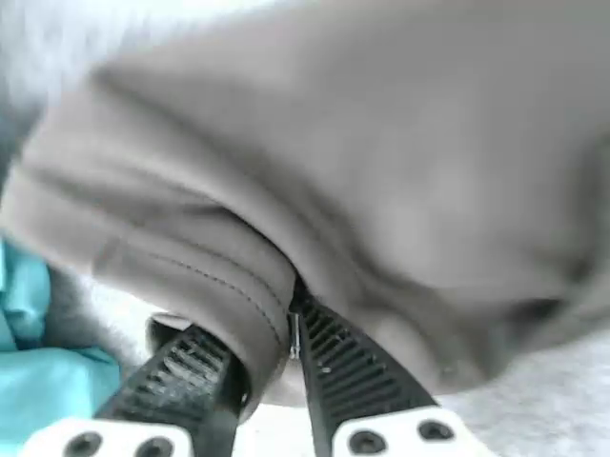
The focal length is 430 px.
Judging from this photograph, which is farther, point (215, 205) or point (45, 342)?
point (45, 342)

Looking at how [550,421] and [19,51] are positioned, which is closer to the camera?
[19,51]

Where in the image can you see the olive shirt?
[381, 171]

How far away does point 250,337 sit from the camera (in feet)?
0.412

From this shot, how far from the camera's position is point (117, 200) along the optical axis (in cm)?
13.6

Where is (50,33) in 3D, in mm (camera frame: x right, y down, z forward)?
(-80, -62, 142)

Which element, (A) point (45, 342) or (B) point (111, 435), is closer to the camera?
(B) point (111, 435)

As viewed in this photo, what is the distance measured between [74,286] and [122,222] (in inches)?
2.67

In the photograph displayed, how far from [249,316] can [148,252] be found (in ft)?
0.120

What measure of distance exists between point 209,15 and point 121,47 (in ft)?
0.102

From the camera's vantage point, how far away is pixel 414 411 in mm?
92

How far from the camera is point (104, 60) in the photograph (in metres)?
0.145

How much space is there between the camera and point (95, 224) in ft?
0.437

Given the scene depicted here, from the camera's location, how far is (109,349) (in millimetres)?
196

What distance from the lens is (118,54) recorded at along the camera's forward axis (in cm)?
14.4

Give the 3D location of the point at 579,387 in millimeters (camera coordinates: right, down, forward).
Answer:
(131, 75, 199)

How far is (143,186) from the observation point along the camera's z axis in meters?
0.137
